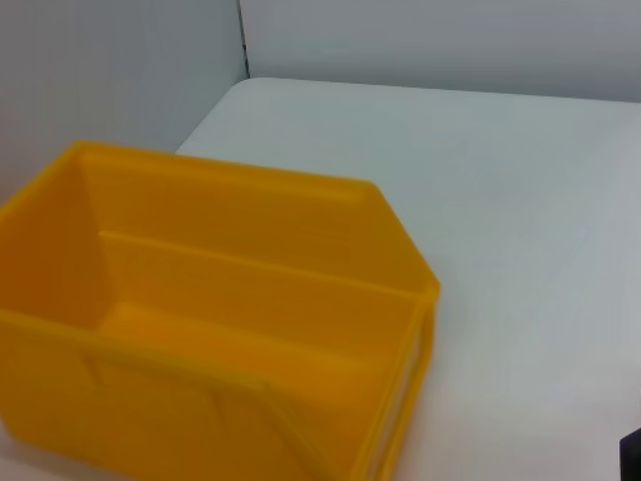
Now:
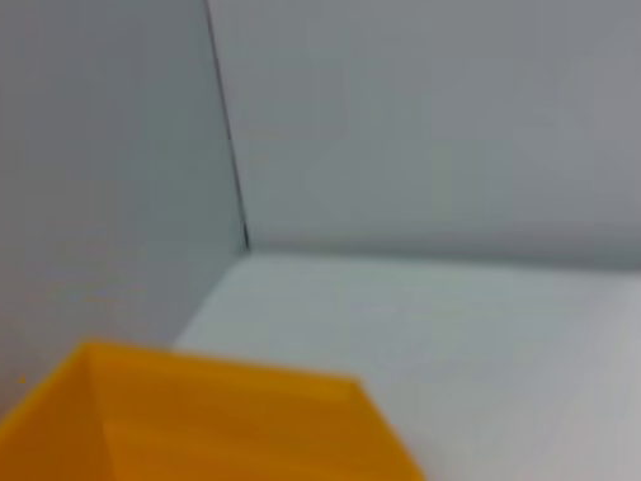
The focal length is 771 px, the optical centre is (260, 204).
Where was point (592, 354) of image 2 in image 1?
[609, 179]
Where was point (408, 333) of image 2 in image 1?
[415, 157]
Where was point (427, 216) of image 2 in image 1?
[441, 39]
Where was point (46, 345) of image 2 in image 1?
[34, 149]
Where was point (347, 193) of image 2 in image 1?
[356, 12]
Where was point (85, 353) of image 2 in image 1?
[77, 152]
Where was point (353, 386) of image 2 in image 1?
[370, 187]
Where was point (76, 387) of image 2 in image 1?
[68, 188]
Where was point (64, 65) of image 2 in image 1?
out of view
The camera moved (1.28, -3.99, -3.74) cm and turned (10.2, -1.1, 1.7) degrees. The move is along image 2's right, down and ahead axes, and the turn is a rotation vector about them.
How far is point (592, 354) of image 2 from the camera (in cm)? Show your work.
Same point in image 1: (609, 179)
Lens distortion: small
With the camera's turn undone = (609, 179) rotated by (-10.2, 1.1, -1.7) degrees = (631, 307)
Parallax in y = 307 - 354 = -47 px
Pixels from centre = 307 - 204 = 103 px
Depth = (focal length * move down - pixels from centre * move ahead) / parallax = (771 * (-3.99) - 103 * (-3.74)) / (-47) = (-3076.29 - (-385.22)) / (-47) = -2691.07 / (-47) = 57.3 cm
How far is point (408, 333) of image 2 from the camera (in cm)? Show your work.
Same point in image 1: (415, 157)
Lens distortion: small
With the camera's turn undone = (415, 157) rotated by (-10.2, 1.1, -1.7) degrees = (432, 290)
Parallax in y = 290 - 333 = -43 px
Pixels from centre = 290 - 204 = 86 px
Depth = (focal length * move down - pixels from centre * move ahead) / parallax = (771 * (-3.99) - 86 * (-3.74)) / (-43) = (-3076.29 - (-321.64)) / (-43) = -2754.65 / (-43) = 64.1 cm
